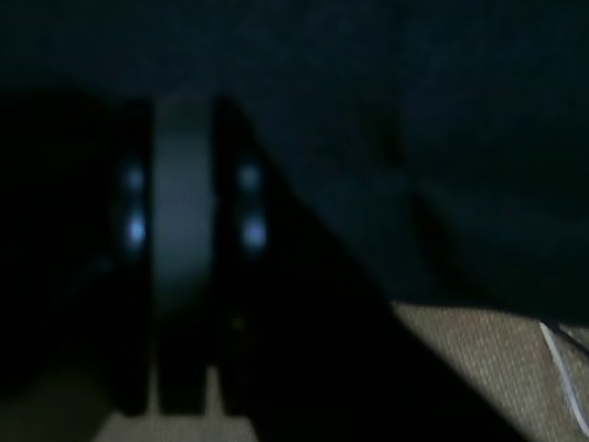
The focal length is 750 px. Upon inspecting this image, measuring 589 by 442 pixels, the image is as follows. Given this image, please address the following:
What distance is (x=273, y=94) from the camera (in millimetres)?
142

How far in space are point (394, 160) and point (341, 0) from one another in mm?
30

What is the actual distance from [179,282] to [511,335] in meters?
0.795

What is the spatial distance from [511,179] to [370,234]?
0.086ft

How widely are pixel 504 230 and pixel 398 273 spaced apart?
0.020 metres

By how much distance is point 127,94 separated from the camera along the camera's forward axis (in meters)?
0.150

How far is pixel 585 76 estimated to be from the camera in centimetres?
12.6

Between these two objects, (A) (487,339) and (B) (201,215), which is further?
(A) (487,339)

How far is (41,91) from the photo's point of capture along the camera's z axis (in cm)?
15.7

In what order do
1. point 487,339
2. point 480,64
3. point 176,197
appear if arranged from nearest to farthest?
point 176,197 → point 480,64 → point 487,339

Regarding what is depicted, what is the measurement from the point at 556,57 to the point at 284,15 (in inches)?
1.81

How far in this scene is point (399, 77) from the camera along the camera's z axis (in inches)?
5.28

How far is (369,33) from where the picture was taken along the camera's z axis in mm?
133

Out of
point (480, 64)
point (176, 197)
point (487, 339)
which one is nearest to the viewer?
point (176, 197)

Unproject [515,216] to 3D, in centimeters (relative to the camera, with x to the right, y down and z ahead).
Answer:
(3.7, -0.1, 13.5)

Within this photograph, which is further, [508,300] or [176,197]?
[508,300]

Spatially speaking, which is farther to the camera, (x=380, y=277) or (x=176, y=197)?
(x=380, y=277)

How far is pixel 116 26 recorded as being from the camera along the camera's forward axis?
0.147 metres

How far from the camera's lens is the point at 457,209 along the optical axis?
0.452ft

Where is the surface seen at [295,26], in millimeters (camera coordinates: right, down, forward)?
(0, -36, 137)

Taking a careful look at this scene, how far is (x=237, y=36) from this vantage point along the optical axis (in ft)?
0.461

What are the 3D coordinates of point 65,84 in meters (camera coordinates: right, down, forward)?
(-0.049, -0.029, 0.155)
